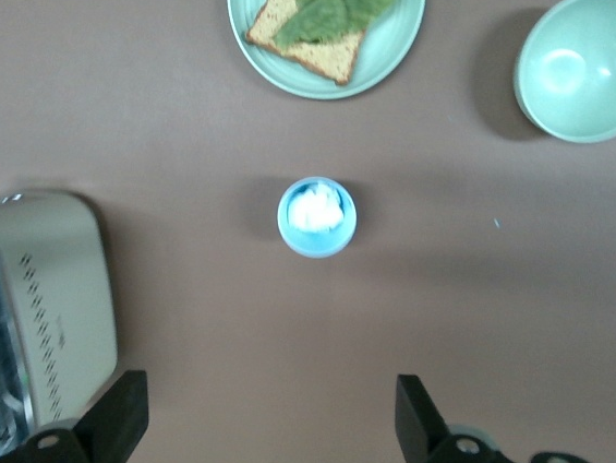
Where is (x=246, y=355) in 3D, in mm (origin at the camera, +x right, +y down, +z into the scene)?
(-79, 159, 540)

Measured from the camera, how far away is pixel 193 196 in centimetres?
49.9

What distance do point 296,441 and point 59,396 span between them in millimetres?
303

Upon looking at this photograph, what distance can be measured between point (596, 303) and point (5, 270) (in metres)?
0.62

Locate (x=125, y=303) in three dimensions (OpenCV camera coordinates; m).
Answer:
(-0.232, 0.091, 0.530)

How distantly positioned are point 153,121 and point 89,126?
7.6cm

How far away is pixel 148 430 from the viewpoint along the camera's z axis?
0.57m

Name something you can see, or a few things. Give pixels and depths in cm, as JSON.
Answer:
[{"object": "paler blue cup", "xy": [317, 216], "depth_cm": 46.2}]

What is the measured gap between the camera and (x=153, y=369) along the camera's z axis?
1.803 feet

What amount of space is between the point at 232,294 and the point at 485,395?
1.140 ft

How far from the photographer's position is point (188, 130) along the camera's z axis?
1.582 ft

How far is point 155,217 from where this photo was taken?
0.51m

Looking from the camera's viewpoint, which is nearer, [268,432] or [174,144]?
[174,144]

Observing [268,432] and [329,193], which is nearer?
[329,193]

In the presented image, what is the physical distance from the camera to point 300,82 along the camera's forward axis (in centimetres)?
45.7

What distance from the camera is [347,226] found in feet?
1.46

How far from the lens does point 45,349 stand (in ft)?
1.27

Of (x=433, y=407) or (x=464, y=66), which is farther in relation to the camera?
(x=464, y=66)
